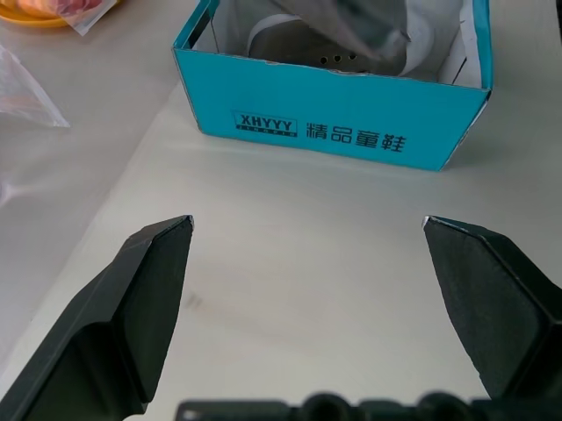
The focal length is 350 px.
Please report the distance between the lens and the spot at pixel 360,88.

0.20 metres

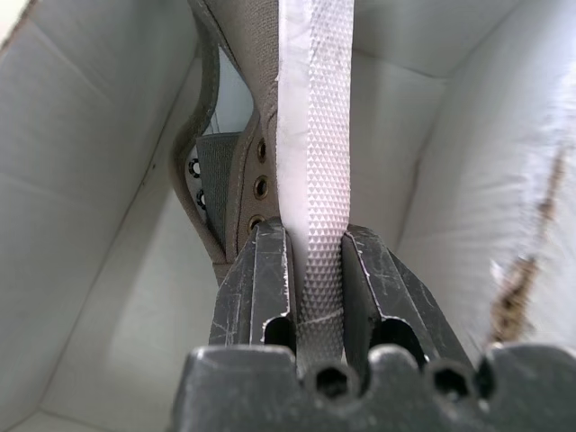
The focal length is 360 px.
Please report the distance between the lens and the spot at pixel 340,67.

0.08 metres

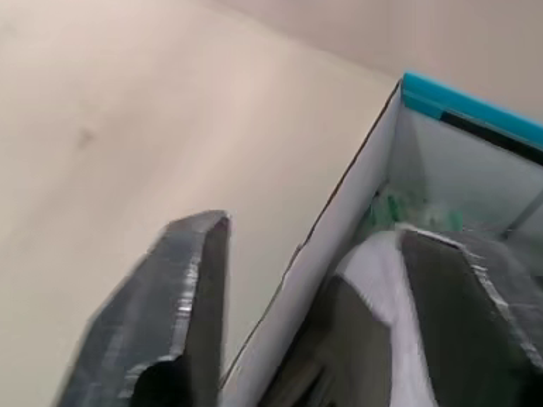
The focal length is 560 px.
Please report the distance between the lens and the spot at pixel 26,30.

0.33 metres

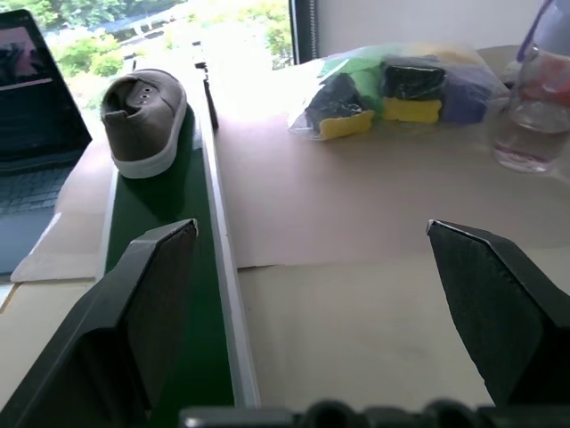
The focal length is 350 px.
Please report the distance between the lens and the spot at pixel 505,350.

0.07 metres

